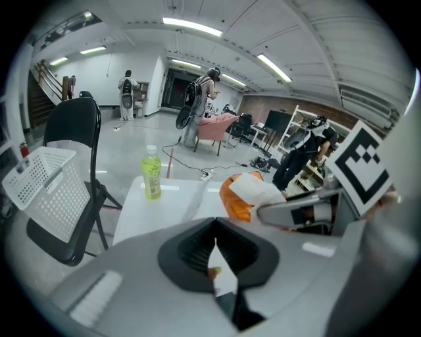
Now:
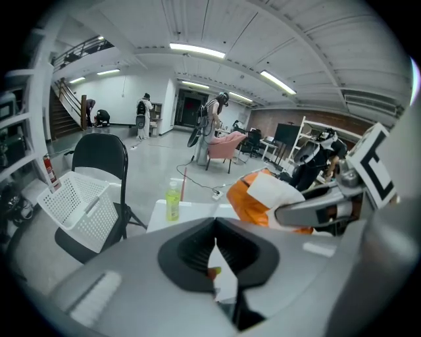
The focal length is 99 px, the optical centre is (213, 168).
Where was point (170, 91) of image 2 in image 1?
[159, 70]
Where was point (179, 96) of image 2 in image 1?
[168, 76]
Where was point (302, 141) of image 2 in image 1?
[293, 129]
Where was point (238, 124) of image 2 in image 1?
[229, 107]
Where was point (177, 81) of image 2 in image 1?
[167, 60]
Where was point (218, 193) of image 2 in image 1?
[206, 174]
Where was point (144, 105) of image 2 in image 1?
[130, 83]
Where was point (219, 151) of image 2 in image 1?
[208, 131]
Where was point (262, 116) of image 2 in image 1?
[254, 102]
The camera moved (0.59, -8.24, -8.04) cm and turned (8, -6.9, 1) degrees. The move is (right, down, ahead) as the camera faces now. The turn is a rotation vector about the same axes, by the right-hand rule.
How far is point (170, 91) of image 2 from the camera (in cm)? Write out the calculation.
In image 1: (159, 70)
Lens distortion: too large to triangulate
Depth ≈ 338.5 cm
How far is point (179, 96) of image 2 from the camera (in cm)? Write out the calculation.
In image 1: (168, 76)
Lens distortion: too large to triangulate
Depth ≈ 448.1 cm
